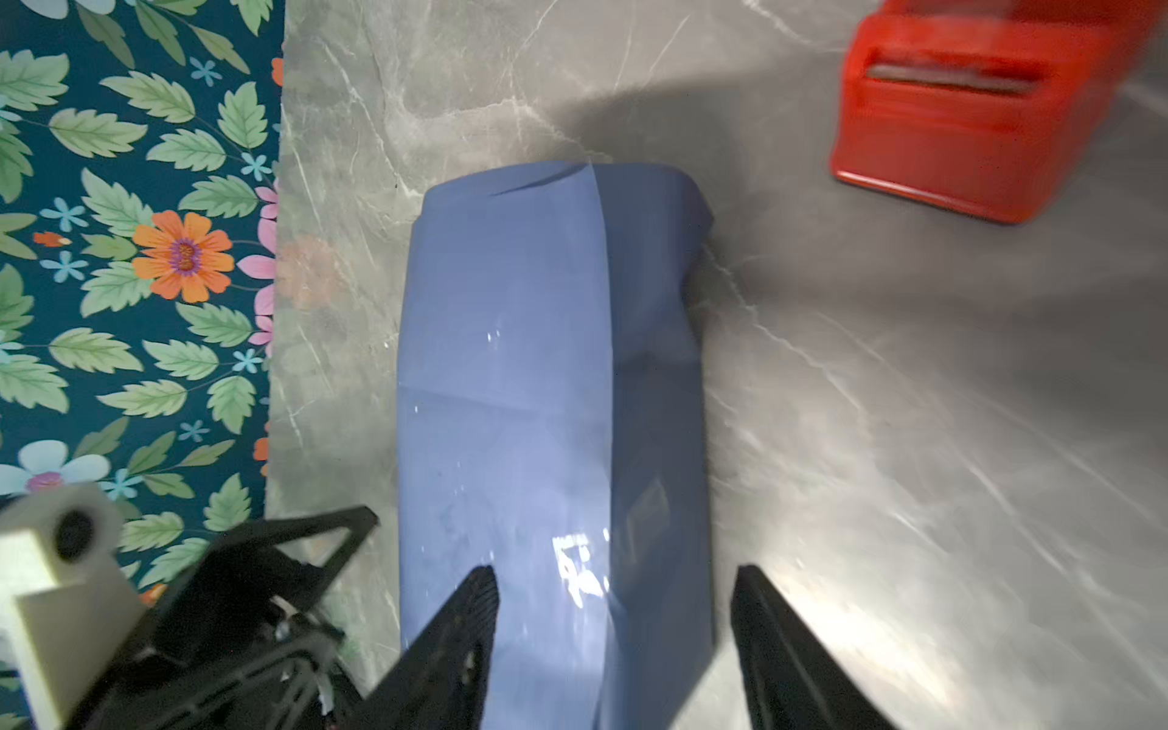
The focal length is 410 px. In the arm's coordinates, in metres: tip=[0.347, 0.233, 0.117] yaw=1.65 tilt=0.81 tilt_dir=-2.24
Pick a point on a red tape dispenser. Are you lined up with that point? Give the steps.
Red tape dispenser: at (979, 84)
Spot straight below the gripper: (753, 486)
Error right in the picture ≈ 0.071 m
Error up in the picture ≈ 0.103 m
Picture right, in the arm's axes = (cos(yaw), sin(yaw)) = (cos(1.65), sin(1.65)) = (-0.079, 0.997)
Picture up, in the arm's axes = (-sin(yaw), cos(yaw)) = (-0.997, -0.079)
Move = error right × picture right + error up × picture up = 0.071 × (-0.079, 0.997) + 0.103 × (-0.997, -0.079) = (-0.108, 0.063) m
Target = tip + move = (0.347, 0.233) + (-0.108, 0.063) = (0.239, 0.296) m
Length of the move = √((-0.108)² + 0.063²) = 0.125 m
Lined up (within 0.02 m)? 0.125 ≥ 0.02, so no
